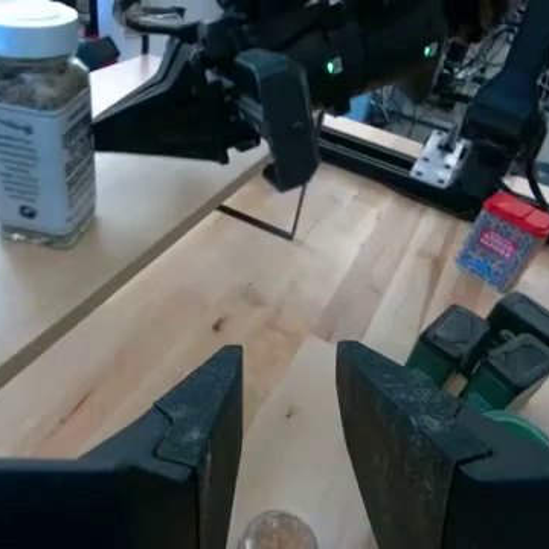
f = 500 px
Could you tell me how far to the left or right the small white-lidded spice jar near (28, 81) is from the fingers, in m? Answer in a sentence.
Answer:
The lateral move that lines the hand up with the small white-lidded spice jar near (28, 81) is 0.098 metres left.
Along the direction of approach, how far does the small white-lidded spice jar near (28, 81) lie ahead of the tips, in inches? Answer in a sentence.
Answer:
In the gripper's forward direction, the gap from the tips to the small white-lidded spice jar near (28, 81) measures 4.8 inches.
